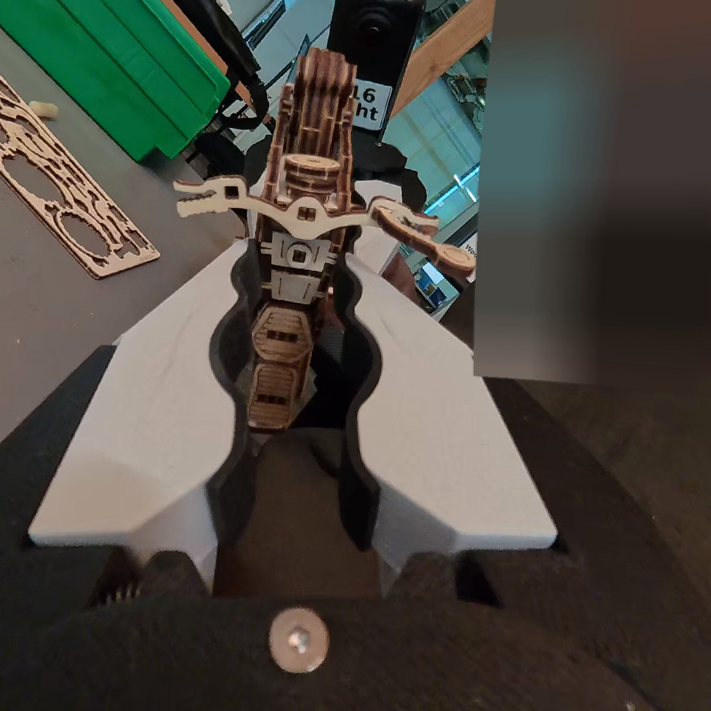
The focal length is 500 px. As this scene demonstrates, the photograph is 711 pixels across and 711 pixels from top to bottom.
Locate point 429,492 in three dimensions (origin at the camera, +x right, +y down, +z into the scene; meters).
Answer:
(0.010, 0.018, 0.073)

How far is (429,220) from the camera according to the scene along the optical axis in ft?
0.407

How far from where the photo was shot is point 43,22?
34.9 cm

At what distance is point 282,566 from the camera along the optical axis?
0.236 meters

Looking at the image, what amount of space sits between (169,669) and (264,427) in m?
0.114

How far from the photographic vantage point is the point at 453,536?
0.068m

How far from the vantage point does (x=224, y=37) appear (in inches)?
55.64

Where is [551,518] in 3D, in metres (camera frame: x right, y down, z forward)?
(0.025, 0.021, 0.071)

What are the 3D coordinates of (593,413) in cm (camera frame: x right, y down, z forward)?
(10.6, 2.3, 24.3)

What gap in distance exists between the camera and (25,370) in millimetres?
177

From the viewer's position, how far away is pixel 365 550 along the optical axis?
275mm

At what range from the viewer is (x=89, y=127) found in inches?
14.93

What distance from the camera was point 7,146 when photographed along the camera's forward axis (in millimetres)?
249
